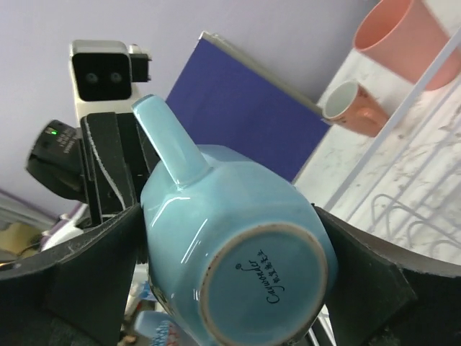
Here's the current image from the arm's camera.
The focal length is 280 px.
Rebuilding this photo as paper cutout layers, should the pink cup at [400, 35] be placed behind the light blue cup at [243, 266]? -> yes
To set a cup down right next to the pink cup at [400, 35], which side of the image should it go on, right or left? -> right
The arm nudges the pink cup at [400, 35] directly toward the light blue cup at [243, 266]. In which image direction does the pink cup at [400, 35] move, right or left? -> left
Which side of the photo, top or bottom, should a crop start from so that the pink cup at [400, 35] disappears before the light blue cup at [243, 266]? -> top
